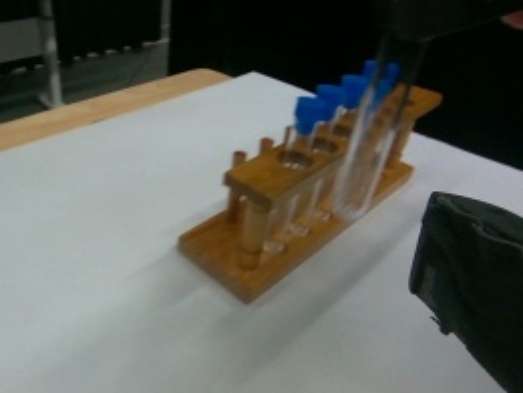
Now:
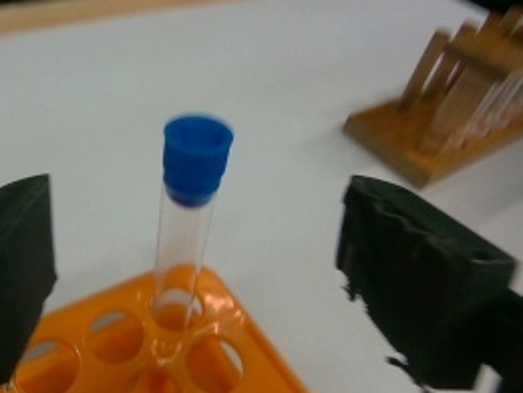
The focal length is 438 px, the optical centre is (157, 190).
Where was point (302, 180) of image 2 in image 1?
[131, 315]
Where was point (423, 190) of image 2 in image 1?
[249, 305]
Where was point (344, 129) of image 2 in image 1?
[179, 249]
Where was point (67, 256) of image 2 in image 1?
out of view
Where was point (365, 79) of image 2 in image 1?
[208, 188]
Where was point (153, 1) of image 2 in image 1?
[20, 132]
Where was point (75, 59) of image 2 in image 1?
out of view
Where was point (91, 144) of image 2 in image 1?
out of view
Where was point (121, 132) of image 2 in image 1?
out of view
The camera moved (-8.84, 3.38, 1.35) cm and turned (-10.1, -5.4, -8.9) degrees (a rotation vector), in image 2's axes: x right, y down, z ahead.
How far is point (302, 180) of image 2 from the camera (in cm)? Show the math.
Same point in image 1: (131, 315)
Lens distortion: small
Corrected for the turn = (131, 315) rotated by (10.1, 5.4, 8.9) degrees = (160, 233)
Parallax in x = 160 - 302 = -142 px
Pixels from centre = 160 - 157 = 3 px
Depth = (focal length * move right - pixels from centre * move ahead) / parallax = (438 * (-8.84) - 3 * 1.35) / (-142) = (-3871.92 - 4.05) / (-142) = -3875.97 / (-142) = 27.3 cm
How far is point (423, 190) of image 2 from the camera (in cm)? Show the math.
Same point in image 1: (249, 305)
Lens distortion: small
Corrected for the turn = (249, 305) rotated by (10.1, 5.4, 8.9) degrees = (276, 243)
Parallax in x = 276 - 423 = -147 px
Pixels from centre = 276 - 157 = 119 px
Depth = (focal length * move right - pixels from centre * move ahead) / parallax = (438 * (-8.84) - 119 * 1.35) / (-147) = (-3871.92 - 160.65) / (-147) = -4032.57 / (-147) = 27.4 cm
